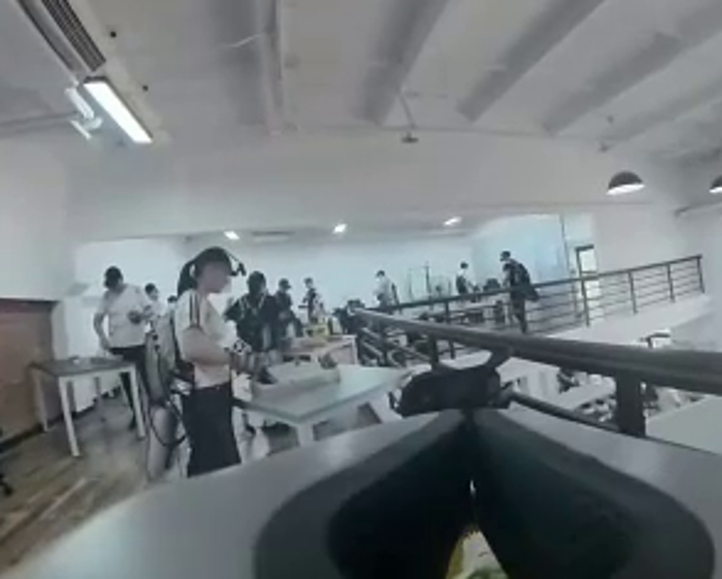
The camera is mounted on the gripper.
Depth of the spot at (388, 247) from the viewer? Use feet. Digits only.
16.5

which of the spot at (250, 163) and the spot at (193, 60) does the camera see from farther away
spot at (250, 163)

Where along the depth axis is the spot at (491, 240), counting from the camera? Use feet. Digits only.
15.3

